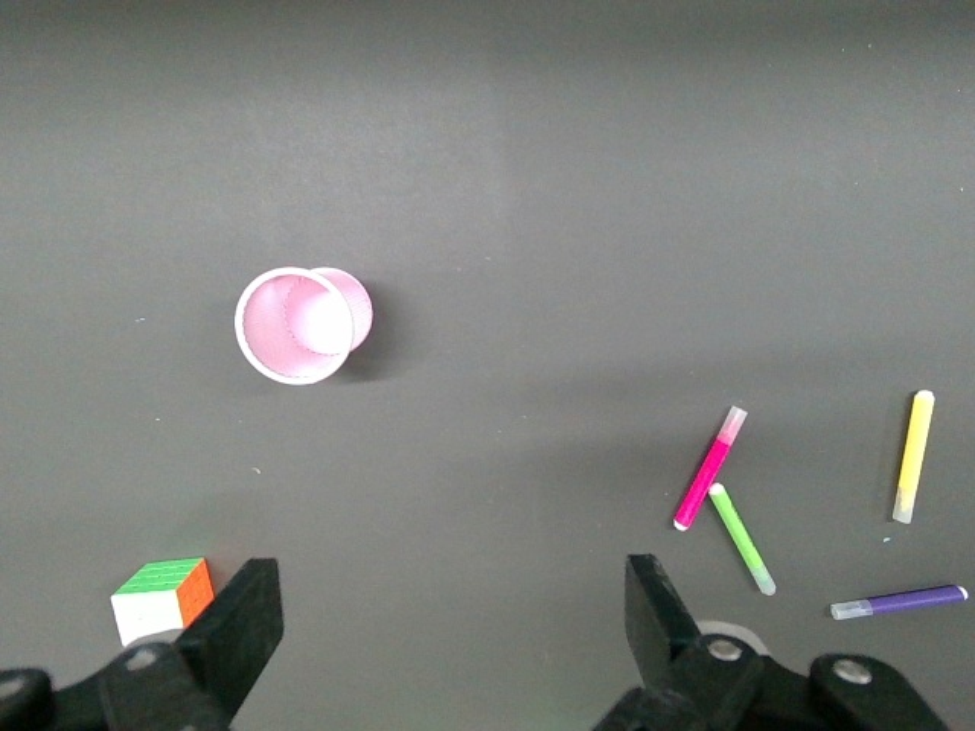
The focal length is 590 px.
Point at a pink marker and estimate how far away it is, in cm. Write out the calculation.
Position in the image: (719, 450)
Edge pixels: (678, 529), (741, 408)
Size in the image = sqrt((741 - 678)^2 + (529 - 408)^2) = 136 px
True size: about 13.2 cm
Distance from the camera = focal length * true size / size in the image = 590 * 13.2 / 136 = 57.3 cm
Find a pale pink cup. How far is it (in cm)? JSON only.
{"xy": [302, 319], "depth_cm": 54.0}
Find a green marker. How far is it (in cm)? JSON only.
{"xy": [719, 495], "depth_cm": 57.3}
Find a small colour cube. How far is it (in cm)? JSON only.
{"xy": [168, 593], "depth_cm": 54.0}
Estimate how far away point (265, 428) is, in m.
0.567
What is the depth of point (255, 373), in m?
0.556
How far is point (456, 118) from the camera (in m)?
0.509
